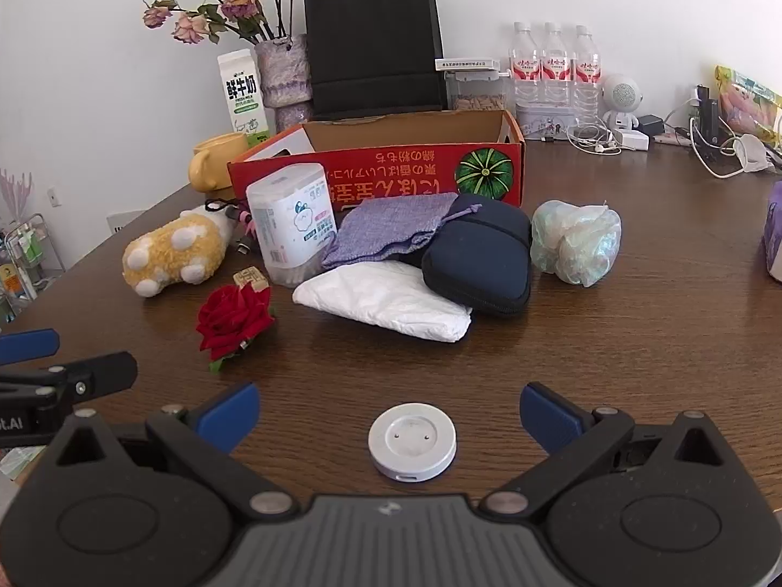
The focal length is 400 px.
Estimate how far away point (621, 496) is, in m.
0.050
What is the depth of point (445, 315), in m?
0.236
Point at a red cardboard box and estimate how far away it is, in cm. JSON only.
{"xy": [460, 149], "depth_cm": 36.7}
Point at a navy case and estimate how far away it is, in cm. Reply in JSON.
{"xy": [475, 262], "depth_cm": 24.8}
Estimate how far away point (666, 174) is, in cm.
47.3
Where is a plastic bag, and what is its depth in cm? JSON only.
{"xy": [574, 244], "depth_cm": 24.7}
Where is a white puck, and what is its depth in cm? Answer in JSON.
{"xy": [412, 439], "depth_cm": 17.7}
